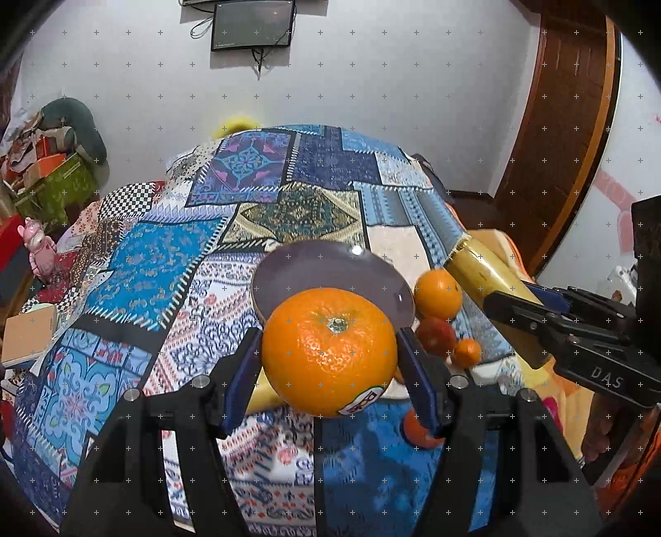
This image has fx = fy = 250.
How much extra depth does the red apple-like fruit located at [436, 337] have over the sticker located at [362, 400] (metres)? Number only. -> 0.149
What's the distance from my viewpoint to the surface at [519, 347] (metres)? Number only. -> 0.134
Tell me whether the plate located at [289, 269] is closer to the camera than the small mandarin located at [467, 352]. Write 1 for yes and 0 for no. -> 0
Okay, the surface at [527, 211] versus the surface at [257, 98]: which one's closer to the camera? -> surface at [257, 98]
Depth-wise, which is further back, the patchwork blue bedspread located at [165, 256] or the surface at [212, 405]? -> patchwork blue bedspread located at [165, 256]
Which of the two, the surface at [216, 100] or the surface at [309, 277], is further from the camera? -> surface at [216, 100]
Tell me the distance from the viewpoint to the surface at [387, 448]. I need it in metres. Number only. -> 0.170
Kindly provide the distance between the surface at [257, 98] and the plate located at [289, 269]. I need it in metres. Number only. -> 1.238
